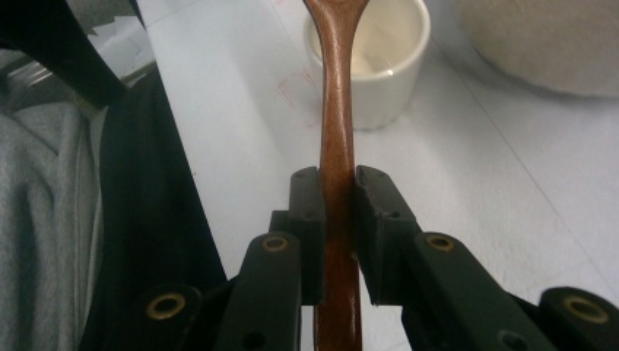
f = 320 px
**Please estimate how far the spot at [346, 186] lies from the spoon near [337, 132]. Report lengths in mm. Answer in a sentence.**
My estimate is 17 millimetres.

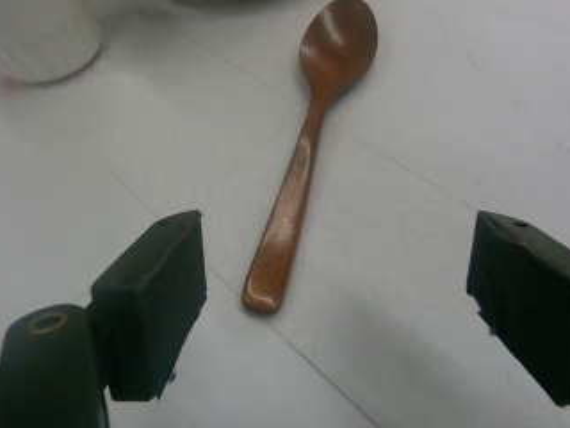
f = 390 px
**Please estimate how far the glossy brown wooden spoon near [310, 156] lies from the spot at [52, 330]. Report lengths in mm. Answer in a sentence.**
My estimate is 133 millimetres.

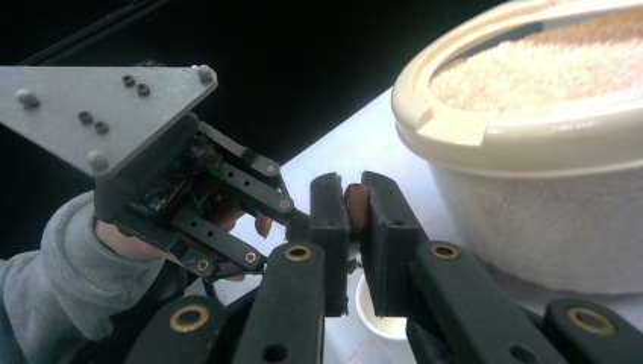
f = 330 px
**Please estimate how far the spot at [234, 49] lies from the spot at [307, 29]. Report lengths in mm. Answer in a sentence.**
My estimate is 274 millimetres.

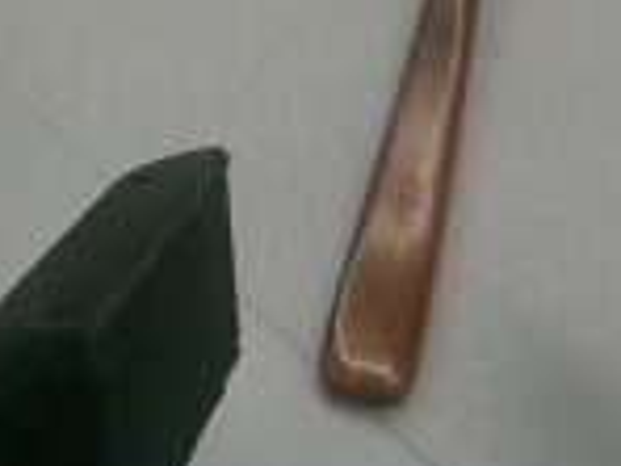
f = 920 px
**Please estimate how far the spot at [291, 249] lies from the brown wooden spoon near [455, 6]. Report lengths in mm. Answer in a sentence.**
My estimate is 56 millimetres.

